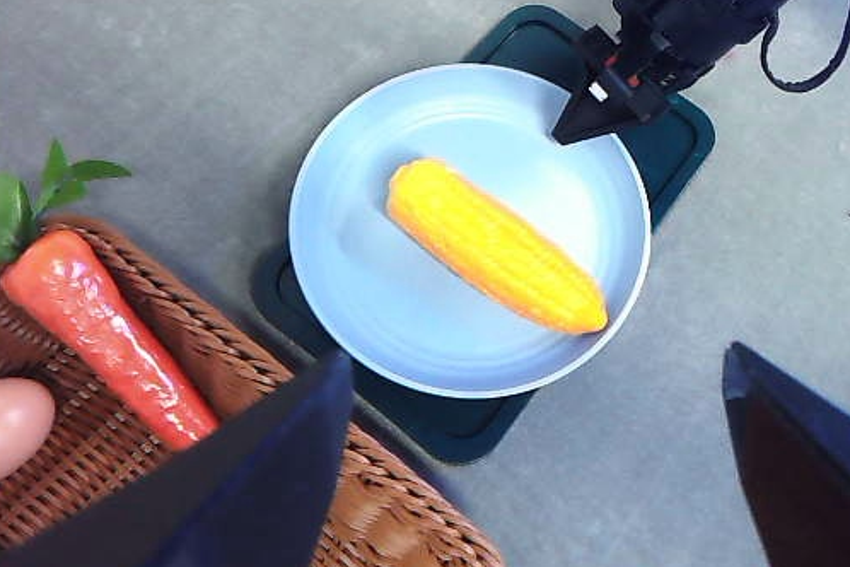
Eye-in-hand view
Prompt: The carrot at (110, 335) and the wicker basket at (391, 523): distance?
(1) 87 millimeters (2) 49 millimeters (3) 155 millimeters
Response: (3)

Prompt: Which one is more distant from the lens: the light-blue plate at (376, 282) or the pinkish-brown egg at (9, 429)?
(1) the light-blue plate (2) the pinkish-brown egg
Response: (1)

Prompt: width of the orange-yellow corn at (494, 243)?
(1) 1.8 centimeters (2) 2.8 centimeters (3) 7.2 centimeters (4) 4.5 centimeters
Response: (4)

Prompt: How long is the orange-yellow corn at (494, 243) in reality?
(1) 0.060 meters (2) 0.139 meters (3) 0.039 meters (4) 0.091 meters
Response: (2)

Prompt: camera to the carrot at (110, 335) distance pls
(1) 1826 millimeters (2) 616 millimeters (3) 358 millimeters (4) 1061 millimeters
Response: (3)

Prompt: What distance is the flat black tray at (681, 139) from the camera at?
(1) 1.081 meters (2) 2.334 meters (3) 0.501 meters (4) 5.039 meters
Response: (3)

